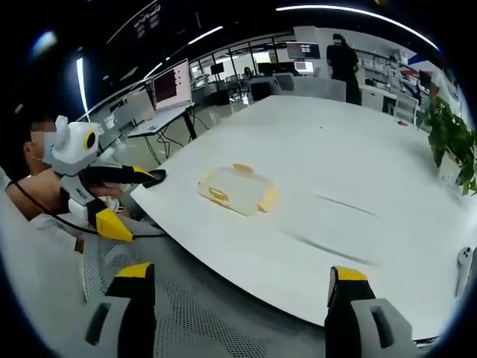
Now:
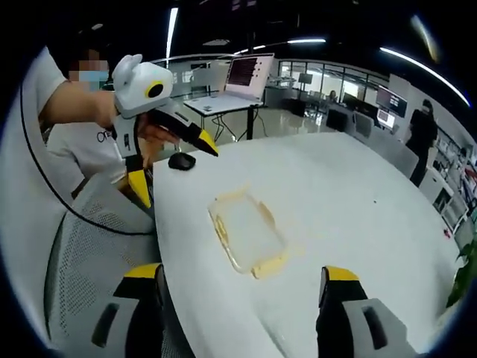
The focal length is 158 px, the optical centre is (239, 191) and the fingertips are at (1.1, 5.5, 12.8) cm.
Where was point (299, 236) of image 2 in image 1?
[277, 171]
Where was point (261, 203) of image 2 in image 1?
[236, 164]
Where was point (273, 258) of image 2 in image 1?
[267, 191]
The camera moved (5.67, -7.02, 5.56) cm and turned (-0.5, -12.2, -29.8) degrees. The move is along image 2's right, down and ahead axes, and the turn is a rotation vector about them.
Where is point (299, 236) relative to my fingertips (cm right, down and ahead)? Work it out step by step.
In image 1: (277, 171)
Lens distortion: too large to triangulate
Estimated depth ≈ 29.3 cm
Right of the camera ≈ 12.3 cm
Down from the camera ≈ 9.1 cm
From the fingertips = (right, down, depth) − fingertips = (12.3, 9.1, 29.3) − (1.1, 5.5, 12.8) = (11.2, 3.6, 16.5) cm
Between the fingers? no
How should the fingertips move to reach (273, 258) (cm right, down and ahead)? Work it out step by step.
In image 1: (267, 191)
Lens distortion: too large to triangulate
Estimated depth ≈ 25.7 cm
Right of the camera ≈ 6.1 cm
Down from the camera ≈ 12.0 cm
From the fingertips = (right, down, depth) − fingertips = (6.1, 12.0, 25.7) − (1.1, 5.5, 12.8) = (5.0, 6.5, 12.9) cm
Between the fingers? no
